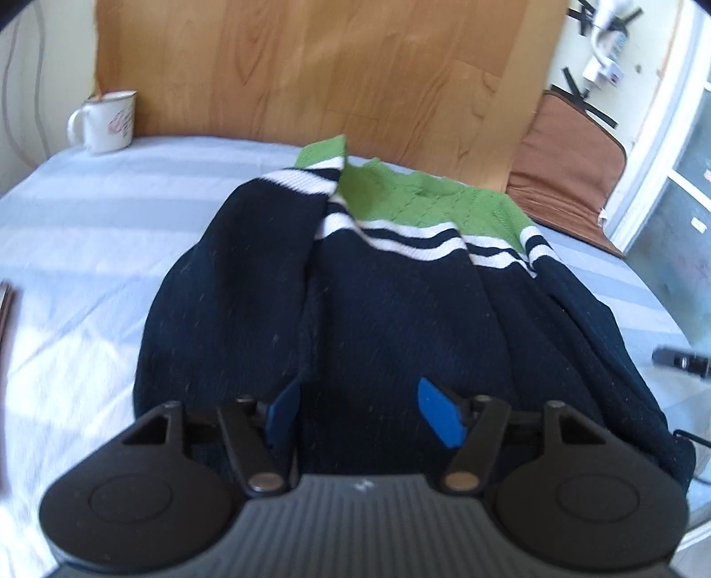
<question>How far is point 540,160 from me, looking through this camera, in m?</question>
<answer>0.533 meters</answer>
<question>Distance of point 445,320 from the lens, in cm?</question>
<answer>22.2 centimeters</answer>
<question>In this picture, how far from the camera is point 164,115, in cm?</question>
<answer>38.6 centimeters</answer>
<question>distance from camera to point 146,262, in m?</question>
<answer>0.215 meters</answer>
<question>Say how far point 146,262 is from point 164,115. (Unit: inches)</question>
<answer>13.6 inches</answer>
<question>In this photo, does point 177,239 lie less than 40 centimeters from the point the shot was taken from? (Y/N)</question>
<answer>Y</answer>
